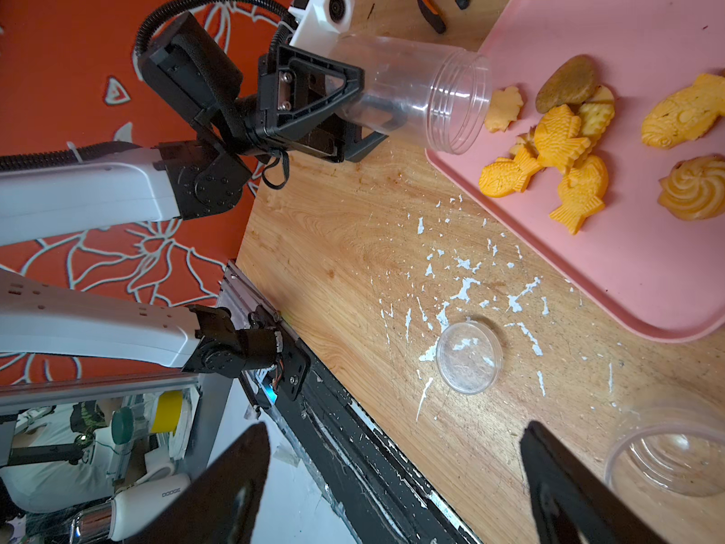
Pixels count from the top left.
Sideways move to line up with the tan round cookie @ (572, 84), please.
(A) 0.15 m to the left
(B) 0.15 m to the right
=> (B)
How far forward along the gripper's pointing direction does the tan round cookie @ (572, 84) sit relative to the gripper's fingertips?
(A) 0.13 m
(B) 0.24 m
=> (B)
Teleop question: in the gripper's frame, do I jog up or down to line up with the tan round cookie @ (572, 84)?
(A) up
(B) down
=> (A)
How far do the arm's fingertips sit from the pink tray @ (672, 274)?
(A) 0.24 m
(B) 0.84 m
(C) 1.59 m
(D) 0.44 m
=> (A)
